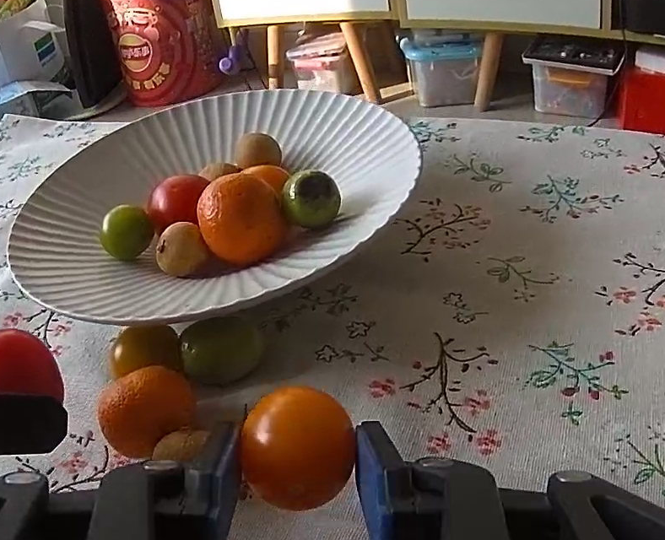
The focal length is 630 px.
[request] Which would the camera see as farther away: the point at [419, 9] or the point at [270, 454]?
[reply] The point at [419, 9].
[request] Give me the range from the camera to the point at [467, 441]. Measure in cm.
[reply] 21.0 cm.
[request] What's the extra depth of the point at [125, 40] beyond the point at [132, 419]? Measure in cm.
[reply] 115.1 cm.
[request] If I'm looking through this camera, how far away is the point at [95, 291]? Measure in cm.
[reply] 26.2 cm.
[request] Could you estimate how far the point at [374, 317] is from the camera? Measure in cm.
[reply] 26.5 cm.
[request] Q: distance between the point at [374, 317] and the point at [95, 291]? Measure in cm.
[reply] 12.2 cm.
